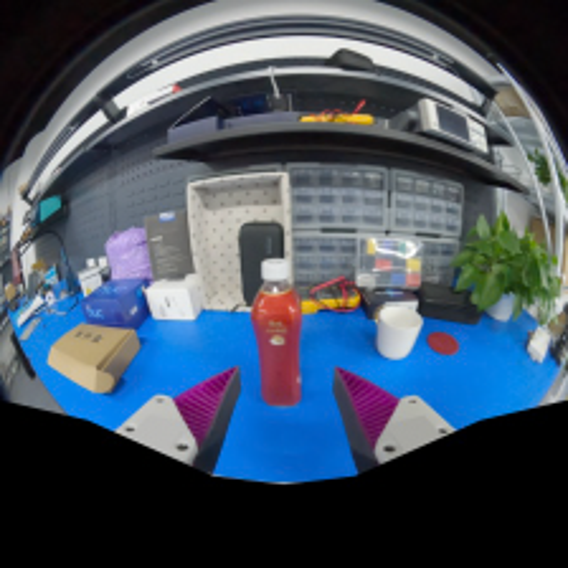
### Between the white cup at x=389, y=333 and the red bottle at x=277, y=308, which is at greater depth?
The white cup is farther.

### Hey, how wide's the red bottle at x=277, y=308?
About 54 mm.

